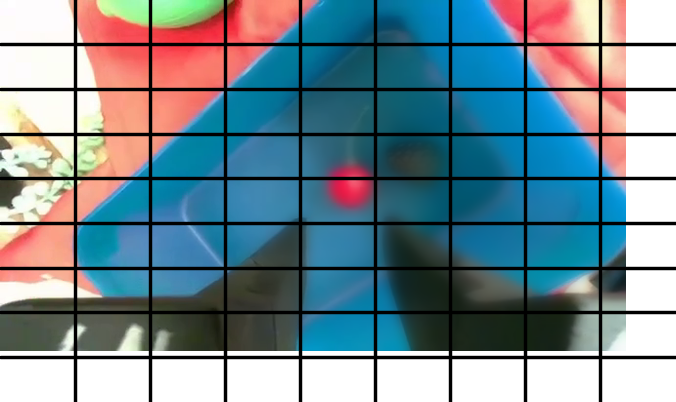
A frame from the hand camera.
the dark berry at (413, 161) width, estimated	0.027 m.
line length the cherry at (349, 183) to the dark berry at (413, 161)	0.035 m.
